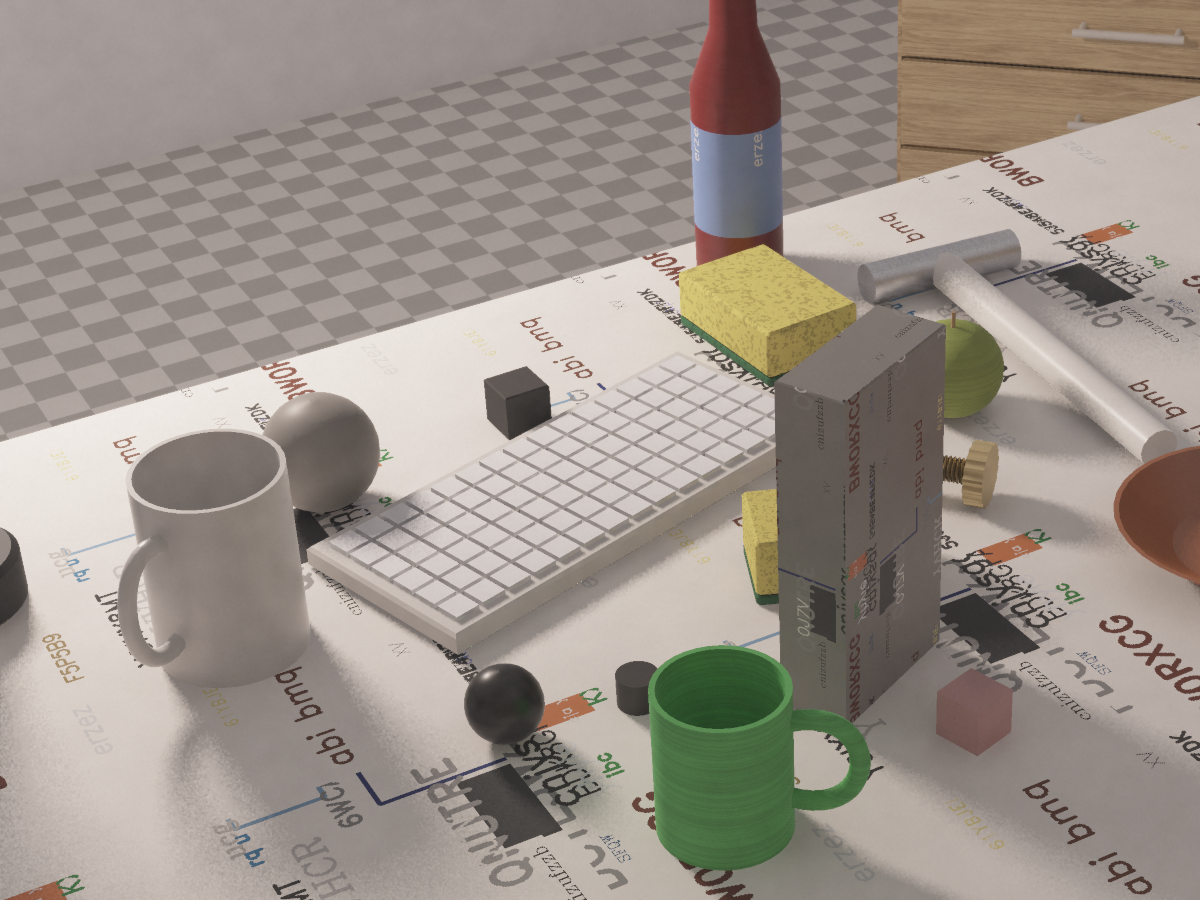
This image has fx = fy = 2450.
Measured point to point, the cap at (634, 687) and the mug at (738, 770) are 0.4 feet apart.
The ball at (504, 703) is at a depth of 4.0 feet.
The distance between the lens and the mug at (738, 770) is 3.7 feet.
